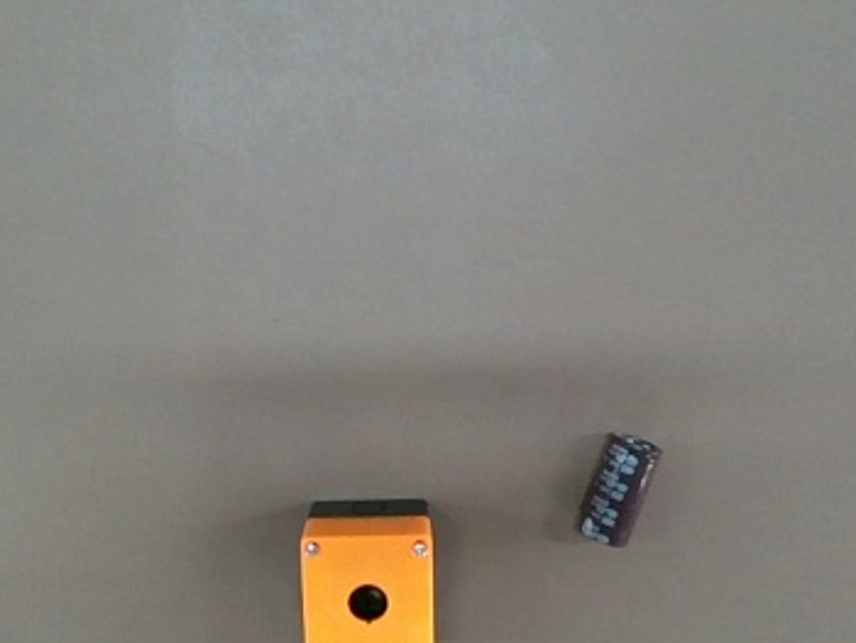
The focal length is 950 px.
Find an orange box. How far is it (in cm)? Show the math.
Location: (368, 551)
Opposite edges: (302, 584), (431, 584)
Size in the image = 431 - 302 = 129 px
Physical size ≈ 7.1 cm
Depth = focal length × physical size / size in the image = 950 × 7.1 / 129 = 52.3 cm
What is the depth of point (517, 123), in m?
0.529
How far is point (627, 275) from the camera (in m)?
0.545
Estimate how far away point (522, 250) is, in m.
0.543
